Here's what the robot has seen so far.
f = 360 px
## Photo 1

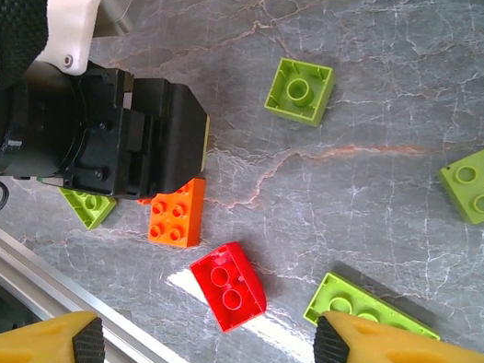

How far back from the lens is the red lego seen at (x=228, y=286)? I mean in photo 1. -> Depth: 23.1 centimetres.
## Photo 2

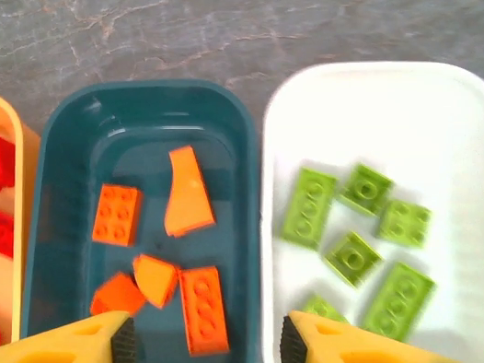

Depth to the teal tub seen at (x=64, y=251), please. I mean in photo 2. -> Looks like 29.5 centimetres.
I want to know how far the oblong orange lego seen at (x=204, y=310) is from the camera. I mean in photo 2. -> It's 28.8 centimetres away.
